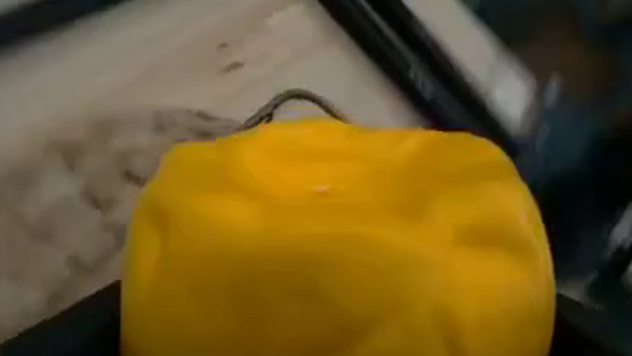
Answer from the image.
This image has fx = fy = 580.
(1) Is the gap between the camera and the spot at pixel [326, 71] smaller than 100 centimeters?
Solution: yes
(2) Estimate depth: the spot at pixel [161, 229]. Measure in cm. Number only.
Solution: 8
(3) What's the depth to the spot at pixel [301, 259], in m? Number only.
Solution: 0.08
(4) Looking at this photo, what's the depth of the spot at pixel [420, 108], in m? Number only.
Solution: 0.54
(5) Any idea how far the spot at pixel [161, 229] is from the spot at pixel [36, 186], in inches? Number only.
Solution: 10
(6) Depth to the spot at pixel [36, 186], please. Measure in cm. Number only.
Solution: 31
